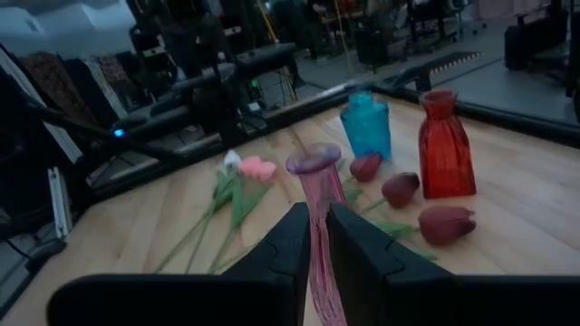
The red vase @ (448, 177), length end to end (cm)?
Somewhere around 11.4 cm.
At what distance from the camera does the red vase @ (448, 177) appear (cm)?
It's roughly 30.8 cm from the lens.
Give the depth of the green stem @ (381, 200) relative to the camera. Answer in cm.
It's about 34.8 cm away.
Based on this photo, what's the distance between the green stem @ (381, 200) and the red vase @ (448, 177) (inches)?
About 3.0 in.
